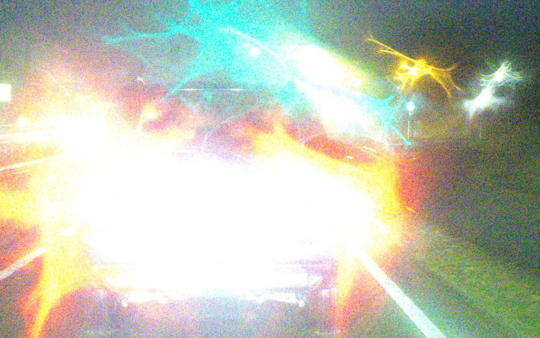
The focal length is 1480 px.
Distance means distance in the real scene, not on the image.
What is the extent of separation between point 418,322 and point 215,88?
290 centimetres

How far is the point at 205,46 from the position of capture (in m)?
8.96

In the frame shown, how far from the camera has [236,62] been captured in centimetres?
890

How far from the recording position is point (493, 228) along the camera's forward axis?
18.0 meters

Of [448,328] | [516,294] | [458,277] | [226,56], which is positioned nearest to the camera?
[226,56]

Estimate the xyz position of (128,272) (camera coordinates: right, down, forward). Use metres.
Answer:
(-0.86, 0.62, 9.03)

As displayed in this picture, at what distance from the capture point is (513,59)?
263 ft

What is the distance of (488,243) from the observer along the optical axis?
1614 cm

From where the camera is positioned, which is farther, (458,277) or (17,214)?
(458,277)

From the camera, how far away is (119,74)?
9.16 meters

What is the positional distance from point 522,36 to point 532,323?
71.1m

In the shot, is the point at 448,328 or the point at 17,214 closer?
the point at 17,214

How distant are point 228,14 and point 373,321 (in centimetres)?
325

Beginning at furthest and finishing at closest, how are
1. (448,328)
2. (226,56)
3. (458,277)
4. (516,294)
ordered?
(458,277)
(516,294)
(448,328)
(226,56)

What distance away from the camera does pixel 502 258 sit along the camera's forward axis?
13918 mm

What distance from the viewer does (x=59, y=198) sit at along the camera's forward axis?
29.5 feet

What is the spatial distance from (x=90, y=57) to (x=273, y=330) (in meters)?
2.01

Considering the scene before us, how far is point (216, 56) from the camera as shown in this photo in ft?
29.0

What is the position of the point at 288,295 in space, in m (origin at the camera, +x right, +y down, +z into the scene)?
(0.12, 0.77, 9.05)

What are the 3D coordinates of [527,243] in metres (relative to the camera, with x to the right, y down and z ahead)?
(2.83, 0.81, 16.33)

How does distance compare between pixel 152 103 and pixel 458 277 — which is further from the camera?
pixel 458 277

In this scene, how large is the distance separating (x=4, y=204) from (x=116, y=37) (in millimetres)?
1260

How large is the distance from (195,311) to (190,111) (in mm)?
1214
